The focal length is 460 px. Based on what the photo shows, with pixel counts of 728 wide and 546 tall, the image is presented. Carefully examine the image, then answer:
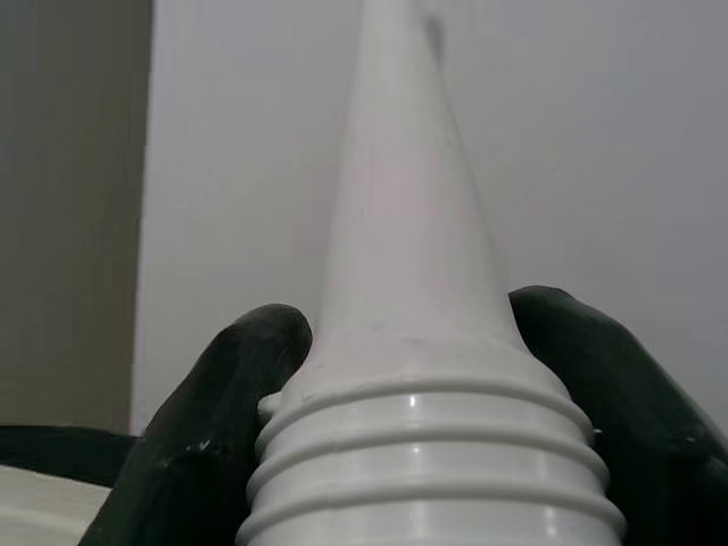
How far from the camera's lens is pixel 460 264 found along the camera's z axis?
0.071m

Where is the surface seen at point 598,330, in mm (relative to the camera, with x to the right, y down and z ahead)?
(36, 10, 70)

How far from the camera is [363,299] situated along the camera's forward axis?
0.068 m

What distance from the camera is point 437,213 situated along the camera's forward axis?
76 mm

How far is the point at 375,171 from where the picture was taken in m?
0.084

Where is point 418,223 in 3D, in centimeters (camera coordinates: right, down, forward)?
(0.9, -0.7, 7.4)

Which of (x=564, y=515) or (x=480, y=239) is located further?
(x=480, y=239)

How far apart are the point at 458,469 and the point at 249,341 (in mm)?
36

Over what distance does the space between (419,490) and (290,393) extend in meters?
0.020

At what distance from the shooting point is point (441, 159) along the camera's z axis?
0.087 m

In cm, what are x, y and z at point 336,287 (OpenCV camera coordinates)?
(-0.5, 0.3, 7.3)

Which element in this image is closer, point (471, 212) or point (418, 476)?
point (418, 476)

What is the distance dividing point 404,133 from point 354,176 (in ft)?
0.045

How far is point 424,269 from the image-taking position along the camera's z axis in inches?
2.69

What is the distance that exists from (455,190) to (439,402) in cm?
4.0

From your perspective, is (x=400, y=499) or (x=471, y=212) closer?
(x=400, y=499)

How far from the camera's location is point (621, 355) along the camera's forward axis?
6.5 cm

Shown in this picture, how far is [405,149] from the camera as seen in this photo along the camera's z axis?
0.283 feet

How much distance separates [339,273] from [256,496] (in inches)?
1.33

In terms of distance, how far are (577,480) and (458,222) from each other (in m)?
0.041

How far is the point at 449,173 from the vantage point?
0.279ft
